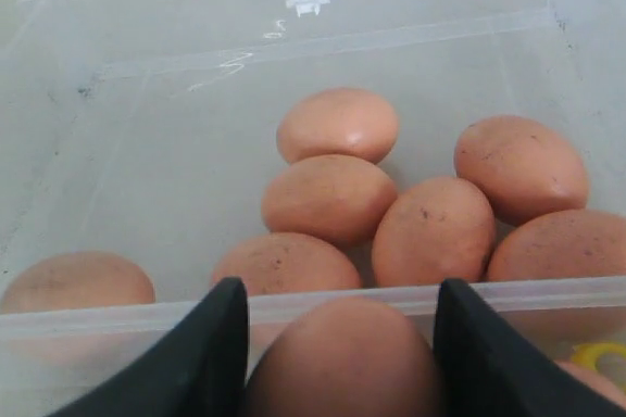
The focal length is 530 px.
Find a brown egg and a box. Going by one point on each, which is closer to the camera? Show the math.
Brown egg: at (525, 166), depth ≈ 20.3 cm
Box: at (150, 83), depth ≈ 35.9 cm
Compare the depths: 20.3 < 35.9
Closer: brown egg
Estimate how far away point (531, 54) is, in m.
0.32
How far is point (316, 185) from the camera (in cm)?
21.8
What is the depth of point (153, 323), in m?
0.17
